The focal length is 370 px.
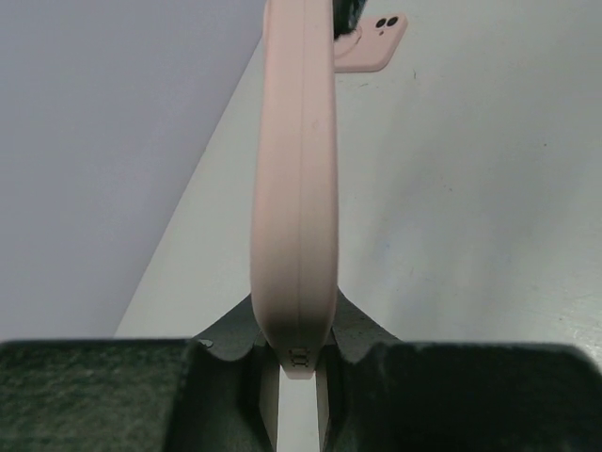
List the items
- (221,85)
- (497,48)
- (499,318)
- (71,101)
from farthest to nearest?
(221,85), (71,101), (497,48), (499,318)

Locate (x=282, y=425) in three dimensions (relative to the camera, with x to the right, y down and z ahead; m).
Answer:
(-0.019, 0.178, 0.338)

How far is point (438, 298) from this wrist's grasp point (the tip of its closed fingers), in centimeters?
19.3

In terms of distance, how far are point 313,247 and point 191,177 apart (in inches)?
24.44

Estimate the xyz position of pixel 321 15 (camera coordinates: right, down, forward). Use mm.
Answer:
(4, -43, 74)

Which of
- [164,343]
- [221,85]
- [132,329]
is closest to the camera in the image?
[164,343]

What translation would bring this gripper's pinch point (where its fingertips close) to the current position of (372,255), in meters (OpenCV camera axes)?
(0.068, 0.006, 0.204)

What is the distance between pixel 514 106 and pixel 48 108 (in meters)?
0.55

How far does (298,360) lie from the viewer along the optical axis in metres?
0.08

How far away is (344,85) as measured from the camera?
1.582 feet

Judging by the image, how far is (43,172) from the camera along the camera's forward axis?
488 millimetres

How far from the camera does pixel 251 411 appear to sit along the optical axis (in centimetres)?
6.1

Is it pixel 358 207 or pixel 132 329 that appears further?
pixel 132 329

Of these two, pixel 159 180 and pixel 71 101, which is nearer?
pixel 71 101

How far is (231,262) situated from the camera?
1.584 ft

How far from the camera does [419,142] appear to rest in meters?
0.37

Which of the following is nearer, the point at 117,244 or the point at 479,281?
the point at 479,281

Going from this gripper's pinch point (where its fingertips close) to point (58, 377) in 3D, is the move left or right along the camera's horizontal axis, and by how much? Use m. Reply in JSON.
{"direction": "left", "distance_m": 0.020}

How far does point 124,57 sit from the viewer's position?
0.53 metres

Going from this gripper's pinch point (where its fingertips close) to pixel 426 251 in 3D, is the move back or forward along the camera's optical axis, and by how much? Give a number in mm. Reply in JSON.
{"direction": "forward", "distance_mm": 173}

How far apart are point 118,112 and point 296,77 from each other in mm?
566

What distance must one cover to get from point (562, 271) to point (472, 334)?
3.01 inches

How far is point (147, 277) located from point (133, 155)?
0.19 m

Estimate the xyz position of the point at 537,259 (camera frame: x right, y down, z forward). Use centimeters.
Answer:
(17.4, 2.0, 27.1)

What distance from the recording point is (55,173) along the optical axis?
0.50m

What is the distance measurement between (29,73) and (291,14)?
536 mm

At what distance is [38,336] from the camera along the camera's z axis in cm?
52.2
